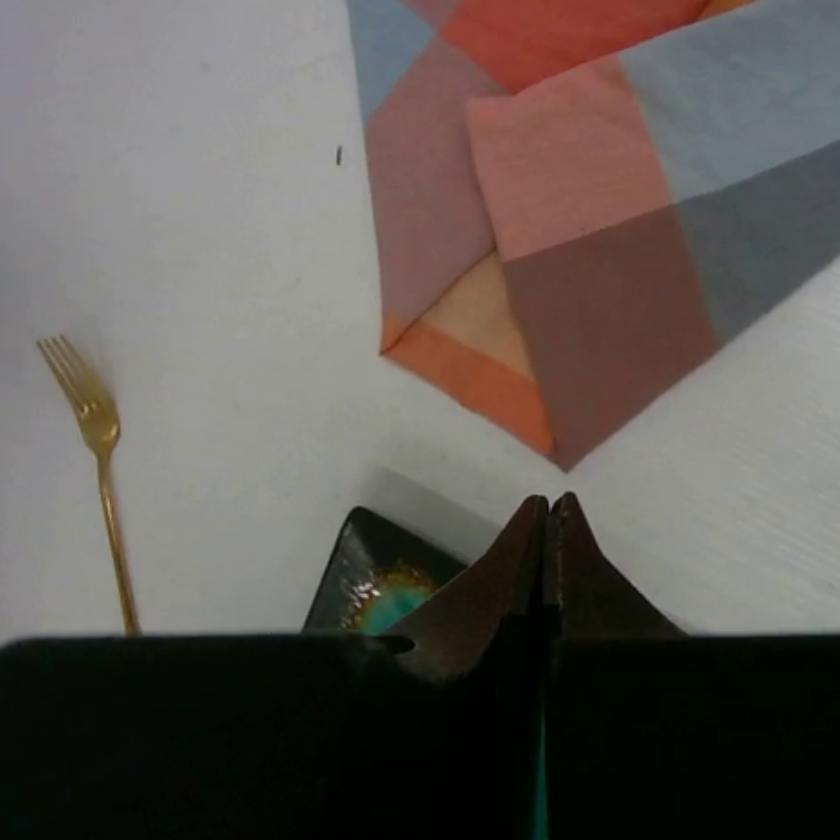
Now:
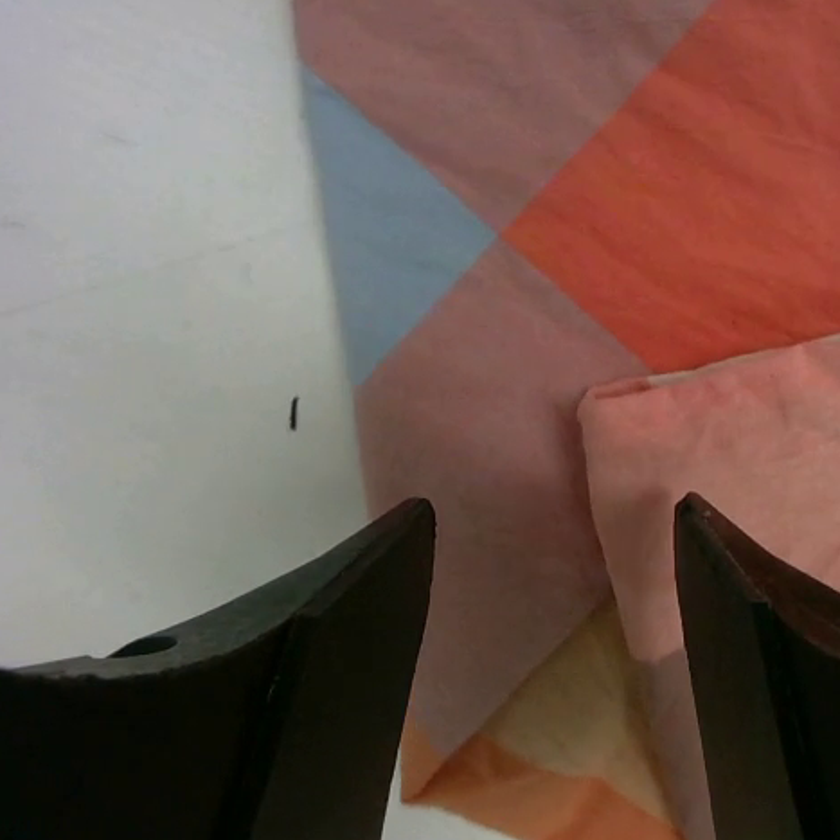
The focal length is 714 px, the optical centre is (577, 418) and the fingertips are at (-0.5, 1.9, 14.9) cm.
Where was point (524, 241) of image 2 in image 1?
[450, 34]
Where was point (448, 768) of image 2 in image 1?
[406, 337]
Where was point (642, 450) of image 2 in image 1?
[500, 135]
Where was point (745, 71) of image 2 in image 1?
out of view
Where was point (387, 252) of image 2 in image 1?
[382, 51]
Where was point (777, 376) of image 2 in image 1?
[570, 83]
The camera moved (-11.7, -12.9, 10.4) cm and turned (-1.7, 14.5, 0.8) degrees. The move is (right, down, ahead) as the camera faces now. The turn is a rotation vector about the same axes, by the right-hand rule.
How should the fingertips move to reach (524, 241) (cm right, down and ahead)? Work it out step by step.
Match in image 1: (450, 34)
Lens distortion: small
Without the rotation = (450, 34) rotated by (1.7, -14.5, -0.8) degrees = (240, -25)
Disparity in x = 240 - 524 = -284 px
Pixels from centre = 240 - 577 = -337 px
Depth = (focal length * move right - pixels from centre * move ahead) / disparity = (714 * (-11.7) - (-337) * 10.4) / (-284) = (-8353.8 - (-3504.8)) / (-284) = -4849 / (-284) = 17.1 cm
Right of the camera = (x - centre x) * depth / focal length = (524 - 577) * 17.1 / 714 = -1.3 cm
Down from the camera = (y - centre y) * depth / focal length = (241 - 418) * 17.1 / 714 = -4.2 cm
Offset = (right, down, depth) - fingertips = (-1.3, -4.2, 17.1) - (-0.5, 1.9, 14.9) = (-0.8, -6.1, 2.2) cm
Between the fingers? no
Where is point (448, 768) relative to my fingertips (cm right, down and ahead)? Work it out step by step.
Match in image 1: (406, 337)
Lens distortion: small
Without the rotation = (406, 337) rotated by (1.7, -14.5, -0.8) degrees = (195, 310)
Disparity in y = 310 - 768 = -458 px
Pixels from centre = 310 - 418 = -108 px
Depth = (focal length * move down - pixels from centre * move ahead) / disparity = (714 * (-12.9) - (-108) * 10.4) / (-458) = (-9210.6 - (-1123.2)) / (-458) = -8087.4 / (-458) = 17.7 cm
Right of the camera = (x - centre x) * depth / focal length = (448 - 577) * 17.7 / 714 = -3.2 cm
Down from the camera = (y - centre y) * depth / focal length = (768 - 418) * 17.7 / 714 = 8.7 cm
Offset = (right, down, depth) - fingertips = (-3.2, 8.7, 17.7) - (-0.5, 1.9, 14.9) = (-2.7, 6.8, 2.8) cm
Between the fingers? no
